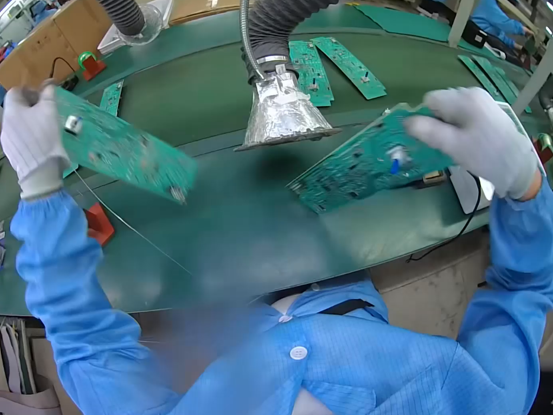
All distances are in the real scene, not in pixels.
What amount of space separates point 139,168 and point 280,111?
21.9cm

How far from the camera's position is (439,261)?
1.213 meters

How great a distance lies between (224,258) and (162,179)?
199 mm

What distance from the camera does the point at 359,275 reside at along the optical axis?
1.852 feet

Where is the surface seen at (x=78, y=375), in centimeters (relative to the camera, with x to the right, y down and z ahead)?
(-22.0, 18.9, 16.0)

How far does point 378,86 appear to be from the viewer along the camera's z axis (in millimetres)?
579

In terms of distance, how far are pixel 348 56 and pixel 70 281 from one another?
82.6 centimetres

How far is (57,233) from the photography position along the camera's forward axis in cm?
16.9

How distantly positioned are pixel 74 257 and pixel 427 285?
4.733 feet

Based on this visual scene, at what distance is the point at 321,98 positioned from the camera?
551 mm

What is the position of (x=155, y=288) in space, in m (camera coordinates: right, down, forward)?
(-0.273, 0.183, 0.491)

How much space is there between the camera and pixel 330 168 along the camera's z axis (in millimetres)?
331

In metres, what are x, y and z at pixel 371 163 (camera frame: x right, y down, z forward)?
(0.113, -0.054, 0.277)

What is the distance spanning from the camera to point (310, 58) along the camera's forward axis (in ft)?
2.007

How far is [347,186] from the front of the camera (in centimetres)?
34.1

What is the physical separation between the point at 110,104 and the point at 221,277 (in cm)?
61.2

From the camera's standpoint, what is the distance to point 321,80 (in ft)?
1.895
